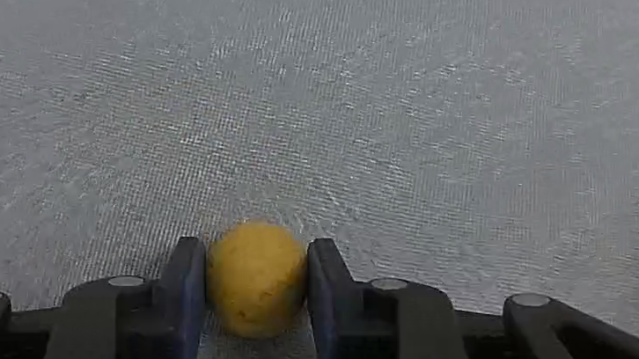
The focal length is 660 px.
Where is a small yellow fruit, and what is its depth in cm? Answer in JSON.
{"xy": [257, 268], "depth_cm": 13.1}
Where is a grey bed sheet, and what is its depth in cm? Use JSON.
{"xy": [443, 38], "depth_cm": 21.4}
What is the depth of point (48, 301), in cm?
16.5
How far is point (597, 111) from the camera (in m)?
0.197
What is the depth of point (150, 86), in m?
0.205
